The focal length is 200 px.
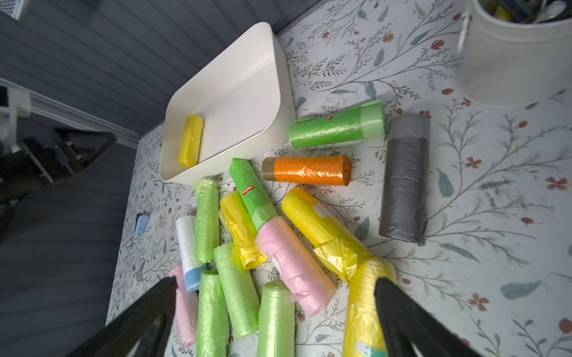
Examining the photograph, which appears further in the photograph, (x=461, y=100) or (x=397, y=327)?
(x=461, y=100)

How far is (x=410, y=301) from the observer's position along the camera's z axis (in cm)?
7.5

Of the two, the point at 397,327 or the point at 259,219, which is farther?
the point at 259,219

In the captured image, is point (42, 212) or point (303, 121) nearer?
point (303, 121)

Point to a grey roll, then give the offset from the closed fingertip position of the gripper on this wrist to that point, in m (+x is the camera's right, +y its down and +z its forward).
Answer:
[405,179], offset (0.152, -0.046, 0.143)

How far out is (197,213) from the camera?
0.425 metres

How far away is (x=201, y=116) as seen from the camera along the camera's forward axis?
0.589 metres

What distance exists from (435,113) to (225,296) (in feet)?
1.320

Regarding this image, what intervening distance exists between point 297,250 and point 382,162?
173 millimetres

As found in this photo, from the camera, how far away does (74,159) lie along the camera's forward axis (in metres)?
0.277

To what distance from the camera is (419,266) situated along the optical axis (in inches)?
9.47

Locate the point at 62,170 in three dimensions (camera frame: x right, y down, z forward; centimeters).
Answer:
(-30.0, -0.6, 28.0)

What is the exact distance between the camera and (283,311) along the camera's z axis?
0.279m

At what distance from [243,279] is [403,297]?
30.2cm

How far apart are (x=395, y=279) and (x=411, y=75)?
0.270 metres

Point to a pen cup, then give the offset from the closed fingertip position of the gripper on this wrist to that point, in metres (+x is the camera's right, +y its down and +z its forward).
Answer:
[511, 61], offset (0.215, -0.148, 0.089)

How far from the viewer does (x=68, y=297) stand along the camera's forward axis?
23.79 inches

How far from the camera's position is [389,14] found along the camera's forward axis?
0.348 metres

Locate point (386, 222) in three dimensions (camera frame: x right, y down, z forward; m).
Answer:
(0.131, 0.053, 0.241)
